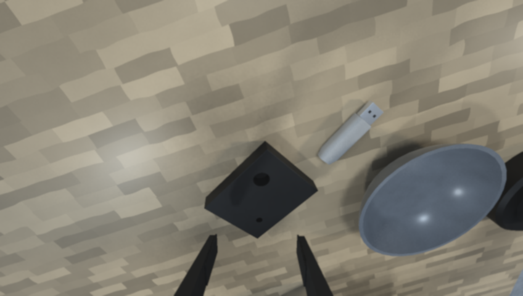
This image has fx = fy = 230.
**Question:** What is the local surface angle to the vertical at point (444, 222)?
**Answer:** 35 deg

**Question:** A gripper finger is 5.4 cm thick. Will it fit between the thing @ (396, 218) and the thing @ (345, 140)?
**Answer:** no

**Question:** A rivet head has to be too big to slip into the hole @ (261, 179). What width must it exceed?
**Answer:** 1.2 cm

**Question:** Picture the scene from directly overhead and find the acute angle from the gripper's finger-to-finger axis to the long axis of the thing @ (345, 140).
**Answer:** 52 deg

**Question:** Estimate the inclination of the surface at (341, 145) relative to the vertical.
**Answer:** 89 deg

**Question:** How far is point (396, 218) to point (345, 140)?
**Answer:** 10.8 cm

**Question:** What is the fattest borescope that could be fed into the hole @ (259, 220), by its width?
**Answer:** 0.5 cm

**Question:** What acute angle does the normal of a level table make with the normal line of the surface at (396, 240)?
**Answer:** 56 deg

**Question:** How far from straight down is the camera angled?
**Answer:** 30 deg

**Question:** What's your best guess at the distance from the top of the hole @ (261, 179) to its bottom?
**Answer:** 1.0 cm

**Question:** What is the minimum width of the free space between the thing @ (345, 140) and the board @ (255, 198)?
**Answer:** 1.8 cm

